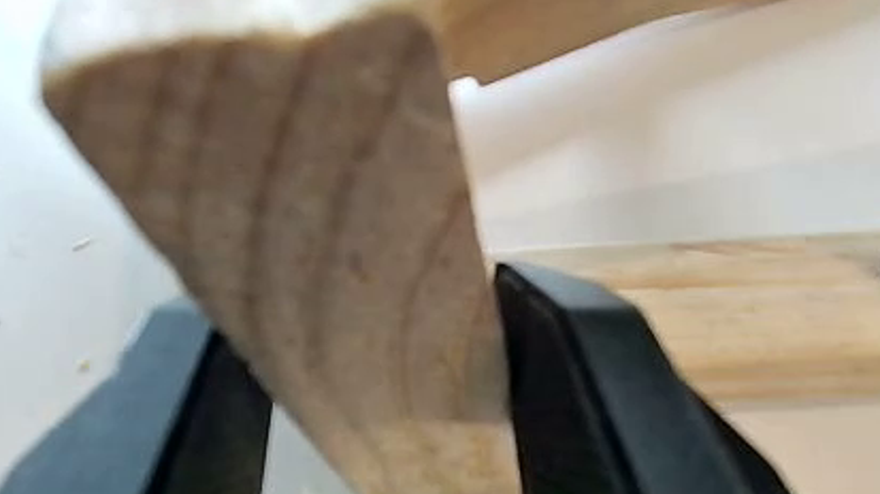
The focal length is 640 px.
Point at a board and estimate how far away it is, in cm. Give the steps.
Pixel: (278, 147)
Opposite edges: (121, 205), (457, 134)
Apparent size = sqrt((457 - 121)**2 + (205 - 134)**2) = 343 px
Real size ~ 3.0 cm
Depth = focal length * real size / apparent size = 640 * 3.0 / 343 = 5.6 cm
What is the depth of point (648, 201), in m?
0.209
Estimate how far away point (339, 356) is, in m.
0.072
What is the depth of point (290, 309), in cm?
6.6
